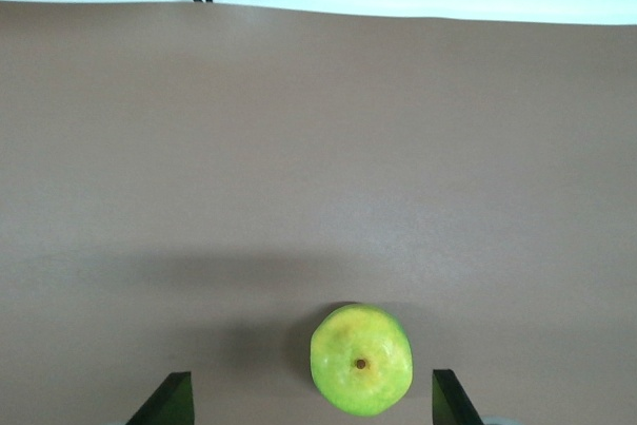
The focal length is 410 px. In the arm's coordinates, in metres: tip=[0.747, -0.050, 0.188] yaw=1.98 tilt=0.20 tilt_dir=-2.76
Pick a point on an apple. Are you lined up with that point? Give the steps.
Apple: pixel (361, 352)
Going straight down, the gripper lands at: (322, 326)
Offset right in the image ≈ 0.027 m
Offset up in the image ≈ -0.017 m
Image right, in the arm's axes = (cos(yaw), sin(yaw)) = (cos(1.98), sin(1.98)) = (-0.398, 0.917)
Image up, in the arm's axes = (-sin(yaw), cos(yaw)) = (-0.917, -0.398)
Move = offset right × image right + offset up × image up = 0.027 × (-0.398, 0.917) + (-0.017) × (-0.917, -0.398) = (0.005, 0.032) m
Goal = tip + move = (0.747, -0.050) + (0.005, 0.032) = (0.752, -0.018) m
Distance to move = √(0.005² + 0.032²) = 0.032 m
Lined up (within 0.02 m)? 0.032 ≥ 0.02, so no
